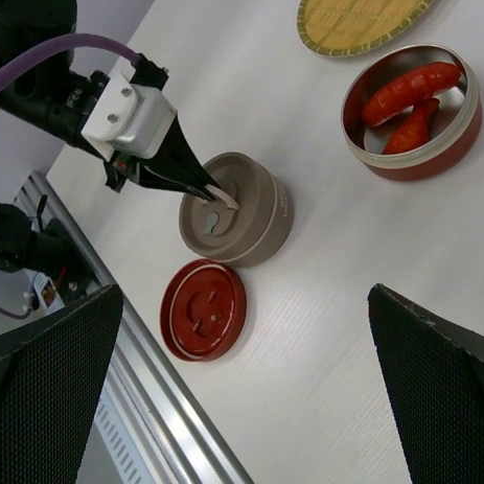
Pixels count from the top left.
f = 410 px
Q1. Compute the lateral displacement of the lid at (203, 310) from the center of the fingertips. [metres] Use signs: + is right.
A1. -0.053

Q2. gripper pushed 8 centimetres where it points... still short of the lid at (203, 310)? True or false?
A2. true

